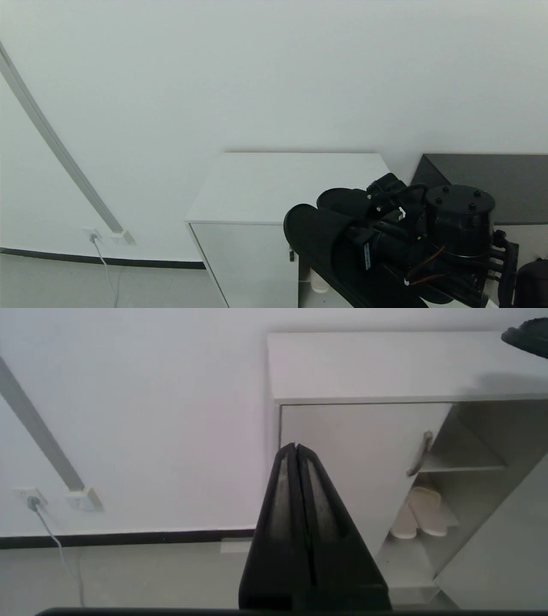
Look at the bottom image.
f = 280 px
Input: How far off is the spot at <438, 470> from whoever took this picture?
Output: Relative to the camera, the spot at <438, 470> sits at a depth of 583 millimeters.
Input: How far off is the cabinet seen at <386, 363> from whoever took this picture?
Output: Relative to the camera, the cabinet seen at <386, 363> sits at a depth of 441 millimeters.
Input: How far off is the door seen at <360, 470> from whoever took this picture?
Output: Relative to the camera, the door seen at <360, 470> sits at a depth of 454 millimeters.
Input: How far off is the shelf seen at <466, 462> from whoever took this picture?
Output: Relative to the camera, the shelf seen at <466, 462> sits at a depth of 601 millimeters.
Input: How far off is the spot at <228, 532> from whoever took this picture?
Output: Relative to the camera, the spot at <228, 532> sits at a depth of 1020 millimeters.
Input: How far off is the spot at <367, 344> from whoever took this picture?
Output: Relative to the camera, the spot at <367, 344> sits at a depth of 505 millimeters.
